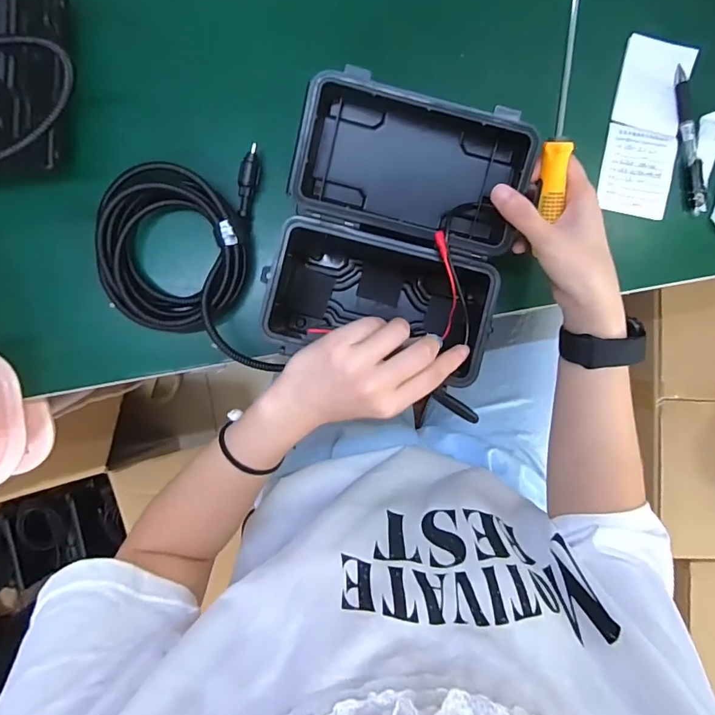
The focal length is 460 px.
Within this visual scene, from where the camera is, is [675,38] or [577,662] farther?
[675,38]

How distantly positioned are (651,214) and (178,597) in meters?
0.53

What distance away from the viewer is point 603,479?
1.245 feet

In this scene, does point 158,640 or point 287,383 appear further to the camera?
point 287,383

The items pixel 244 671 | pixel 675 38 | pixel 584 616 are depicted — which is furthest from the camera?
pixel 675 38

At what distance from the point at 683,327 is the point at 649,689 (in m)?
0.52

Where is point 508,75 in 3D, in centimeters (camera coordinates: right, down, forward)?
(16.1, -30.0, 45.6)

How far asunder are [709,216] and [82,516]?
4.040 feet

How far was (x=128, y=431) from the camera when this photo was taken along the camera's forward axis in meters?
1.10

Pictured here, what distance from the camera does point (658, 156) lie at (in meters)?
0.41

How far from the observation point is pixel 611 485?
37.6cm

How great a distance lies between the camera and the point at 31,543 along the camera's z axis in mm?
1036

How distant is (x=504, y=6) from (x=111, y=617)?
2.046 feet

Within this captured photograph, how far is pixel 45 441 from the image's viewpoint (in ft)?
1.57

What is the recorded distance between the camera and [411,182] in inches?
14.53

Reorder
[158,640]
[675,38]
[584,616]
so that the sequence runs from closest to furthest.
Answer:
[158,640], [584,616], [675,38]

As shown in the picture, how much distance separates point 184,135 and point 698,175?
512mm

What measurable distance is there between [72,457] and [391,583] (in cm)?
81.4

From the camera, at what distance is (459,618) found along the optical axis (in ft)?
0.95

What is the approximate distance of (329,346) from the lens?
0.33m

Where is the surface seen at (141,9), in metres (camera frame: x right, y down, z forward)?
(-0.198, -0.323, 0.416)

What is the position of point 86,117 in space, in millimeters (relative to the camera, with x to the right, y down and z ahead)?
(-250, -225, 430)

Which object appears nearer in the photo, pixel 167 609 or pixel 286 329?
pixel 167 609
